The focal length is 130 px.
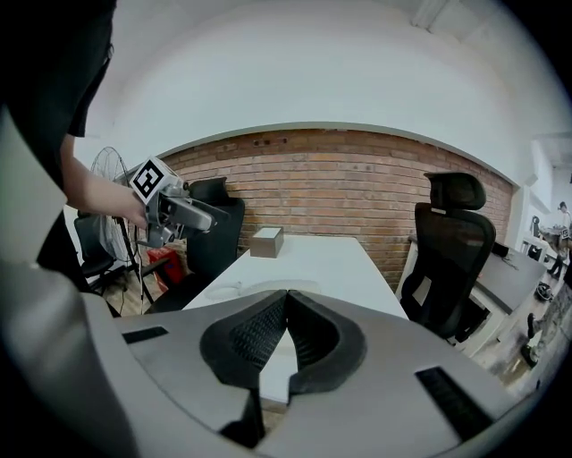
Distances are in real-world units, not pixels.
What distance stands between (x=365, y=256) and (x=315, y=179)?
54.9 cm

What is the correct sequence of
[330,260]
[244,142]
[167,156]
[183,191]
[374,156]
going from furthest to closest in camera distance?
[167,156]
[244,142]
[374,156]
[330,260]
[183,191]

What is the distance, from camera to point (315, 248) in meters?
0.711

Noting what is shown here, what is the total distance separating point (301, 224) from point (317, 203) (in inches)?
7.16

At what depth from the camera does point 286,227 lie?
946 millimetres

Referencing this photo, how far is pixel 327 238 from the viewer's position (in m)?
0.839

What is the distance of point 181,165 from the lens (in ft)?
3.207

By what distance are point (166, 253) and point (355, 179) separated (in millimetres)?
1750

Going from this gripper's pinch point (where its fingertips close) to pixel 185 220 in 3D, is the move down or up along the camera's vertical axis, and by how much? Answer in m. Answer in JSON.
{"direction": "up", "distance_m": 0.059}

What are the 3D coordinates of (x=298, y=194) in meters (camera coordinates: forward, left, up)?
(0.881, -0.079, 0.197)

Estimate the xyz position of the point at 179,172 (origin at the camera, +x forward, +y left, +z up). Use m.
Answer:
(0.999, 0.983, 0.475)

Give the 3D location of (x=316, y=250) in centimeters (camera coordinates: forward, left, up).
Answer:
(67.9, -15.3, -13.7)

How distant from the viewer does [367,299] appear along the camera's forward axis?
34.2 centimetres

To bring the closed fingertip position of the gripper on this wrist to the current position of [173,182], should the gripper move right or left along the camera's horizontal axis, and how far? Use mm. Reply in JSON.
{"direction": "left", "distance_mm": 202}

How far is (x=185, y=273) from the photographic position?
4.160ft

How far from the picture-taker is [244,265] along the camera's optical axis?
0.554 meters

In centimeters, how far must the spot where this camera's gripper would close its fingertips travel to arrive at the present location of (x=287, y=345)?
18.9

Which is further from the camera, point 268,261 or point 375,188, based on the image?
point 375,188

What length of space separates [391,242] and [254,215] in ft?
3.402

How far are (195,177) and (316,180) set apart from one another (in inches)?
38.63

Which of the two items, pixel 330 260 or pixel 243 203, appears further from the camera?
pixel 243 203

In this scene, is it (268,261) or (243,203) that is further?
(243,203)

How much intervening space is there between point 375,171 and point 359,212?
0.969 feet

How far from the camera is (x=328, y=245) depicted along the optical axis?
73.5 centimetres

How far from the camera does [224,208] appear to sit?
2.775ft

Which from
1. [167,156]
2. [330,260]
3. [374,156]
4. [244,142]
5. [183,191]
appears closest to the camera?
[183,191]

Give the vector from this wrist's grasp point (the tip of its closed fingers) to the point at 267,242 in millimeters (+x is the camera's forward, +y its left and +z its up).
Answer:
(493, 80, -30)
